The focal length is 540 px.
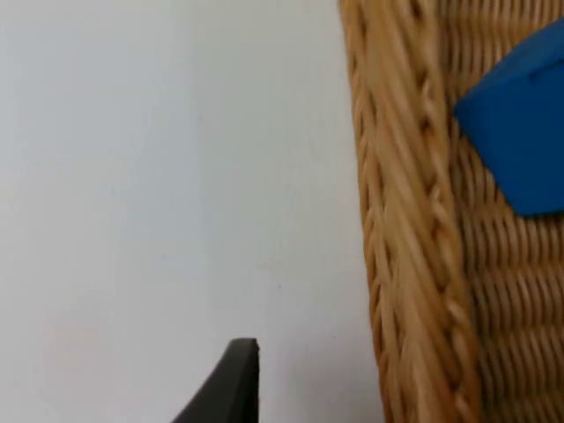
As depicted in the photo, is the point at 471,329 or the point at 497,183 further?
the point at 497,183

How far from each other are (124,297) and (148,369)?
2.4cm

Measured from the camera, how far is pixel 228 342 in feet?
0.584

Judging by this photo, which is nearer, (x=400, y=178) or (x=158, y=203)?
(x=400, y=178)

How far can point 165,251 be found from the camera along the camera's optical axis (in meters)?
0.177

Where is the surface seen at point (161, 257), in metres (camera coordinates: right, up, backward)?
(-0.040, -0.012, -0.176)

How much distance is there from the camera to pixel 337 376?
197 mm

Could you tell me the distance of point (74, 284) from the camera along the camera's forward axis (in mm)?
165

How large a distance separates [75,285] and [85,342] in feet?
0.058

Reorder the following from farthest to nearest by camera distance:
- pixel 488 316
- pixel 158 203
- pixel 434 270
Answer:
1. pixel 488 316
2. pixel 158 203
3. pixel 434 270

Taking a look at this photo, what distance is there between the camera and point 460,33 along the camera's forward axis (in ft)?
0.689

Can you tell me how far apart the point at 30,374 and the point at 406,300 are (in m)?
0.110

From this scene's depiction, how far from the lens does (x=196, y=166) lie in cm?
18.3

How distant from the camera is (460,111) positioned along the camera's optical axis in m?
0.200

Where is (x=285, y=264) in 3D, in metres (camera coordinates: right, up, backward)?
(0.000, -0.016, -0.193)

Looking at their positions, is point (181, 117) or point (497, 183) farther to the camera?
point (497, 183)

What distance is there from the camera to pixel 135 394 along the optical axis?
17.0cm

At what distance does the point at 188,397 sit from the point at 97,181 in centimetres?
7.5

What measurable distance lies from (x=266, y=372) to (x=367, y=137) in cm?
8.9

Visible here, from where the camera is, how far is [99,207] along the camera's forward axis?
0.170 metres

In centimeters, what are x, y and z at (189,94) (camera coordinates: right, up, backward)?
(-3.2, 4.3, -18.4)

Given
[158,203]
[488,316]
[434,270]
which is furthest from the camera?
[488,316]

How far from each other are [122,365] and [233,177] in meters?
0.071
